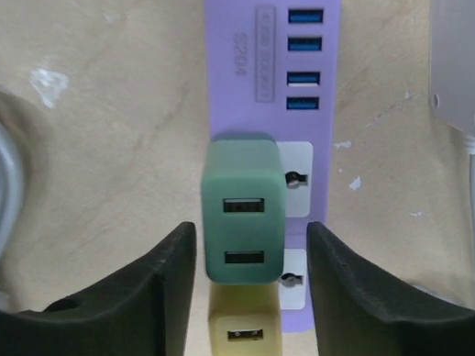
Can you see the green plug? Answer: yes
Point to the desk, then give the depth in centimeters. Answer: [89, 72], 17.7 centimeters
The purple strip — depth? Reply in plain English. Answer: Measured from the camera, the purple strip is 14.1 centimeters away.
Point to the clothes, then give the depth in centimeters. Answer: I don't see any clothes in this image.
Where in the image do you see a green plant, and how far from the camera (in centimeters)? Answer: I can't answer that: there isn't a green plant in the photo.
